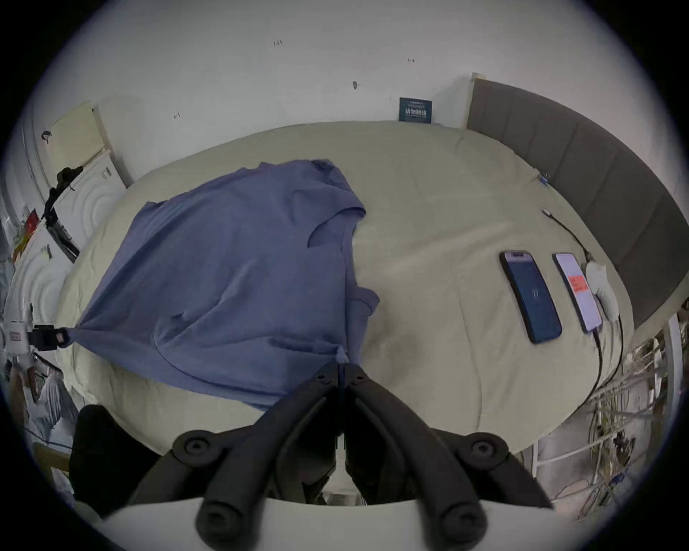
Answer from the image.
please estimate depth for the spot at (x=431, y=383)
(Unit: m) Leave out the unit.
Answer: 0.172
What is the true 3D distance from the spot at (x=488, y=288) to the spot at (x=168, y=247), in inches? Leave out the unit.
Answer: 19.5
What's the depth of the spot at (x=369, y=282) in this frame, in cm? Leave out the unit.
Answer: 24.1
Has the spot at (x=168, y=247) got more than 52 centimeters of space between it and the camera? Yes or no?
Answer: No.
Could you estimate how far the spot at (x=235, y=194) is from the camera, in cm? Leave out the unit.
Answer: 32.0
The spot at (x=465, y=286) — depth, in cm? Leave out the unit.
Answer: 23.1
